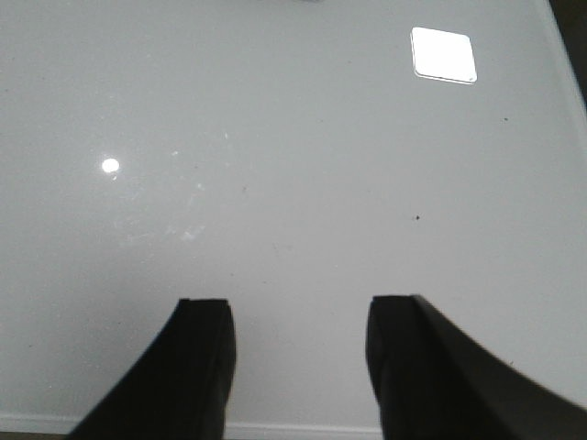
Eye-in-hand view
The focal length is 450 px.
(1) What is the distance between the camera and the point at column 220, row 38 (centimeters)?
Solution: 44.5 centimetres
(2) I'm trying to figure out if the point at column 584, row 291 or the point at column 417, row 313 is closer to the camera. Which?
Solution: The point at column 417, row 313
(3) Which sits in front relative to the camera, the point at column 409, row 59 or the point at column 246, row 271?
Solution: The point at column 246, row 271
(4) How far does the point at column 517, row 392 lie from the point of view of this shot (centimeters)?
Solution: 7.3 centimetres
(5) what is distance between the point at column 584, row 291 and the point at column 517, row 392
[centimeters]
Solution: 37.5 centimetres
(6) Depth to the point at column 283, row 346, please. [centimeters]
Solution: 32.1 centimetres
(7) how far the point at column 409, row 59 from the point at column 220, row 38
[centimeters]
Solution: 19.6 centimetres
